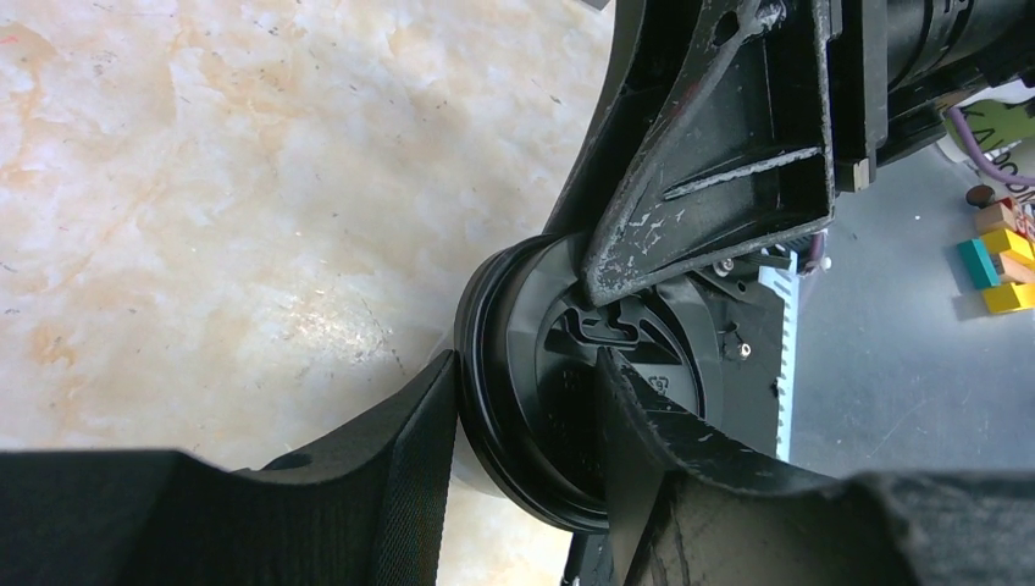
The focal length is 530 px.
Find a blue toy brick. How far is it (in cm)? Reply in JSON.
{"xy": [979, 265], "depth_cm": 52.7}
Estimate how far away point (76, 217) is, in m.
0.182
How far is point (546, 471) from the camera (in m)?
0.133
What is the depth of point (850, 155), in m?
0.160
